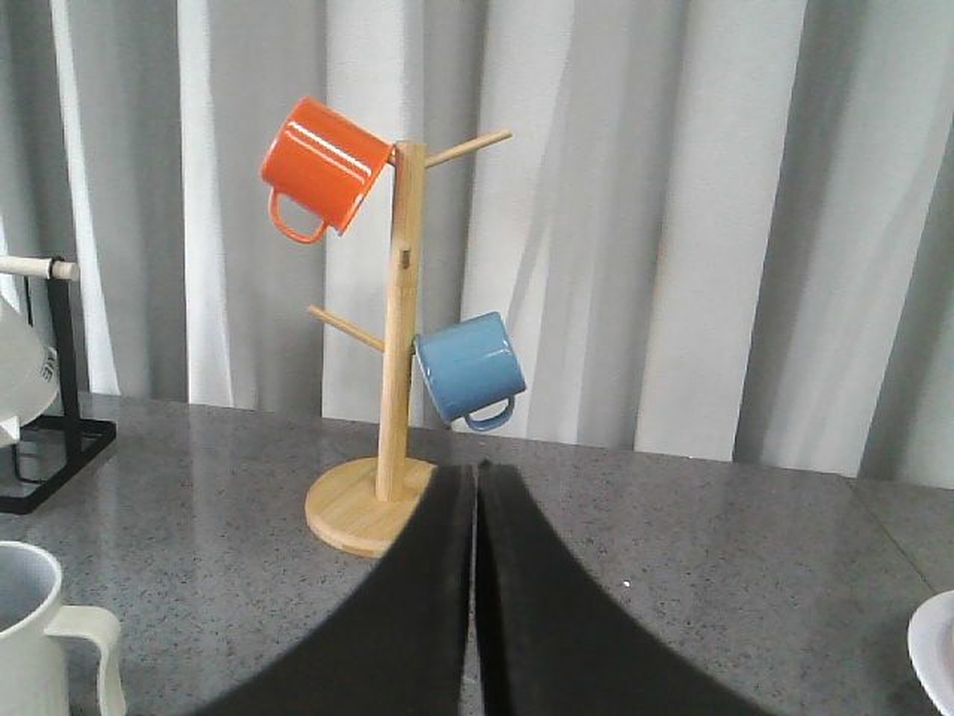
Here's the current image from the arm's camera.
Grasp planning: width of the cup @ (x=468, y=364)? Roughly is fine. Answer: Around 69 mm
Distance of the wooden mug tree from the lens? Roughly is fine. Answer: Around 586 mm
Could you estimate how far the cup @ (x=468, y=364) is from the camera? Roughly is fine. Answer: Around 529 mm
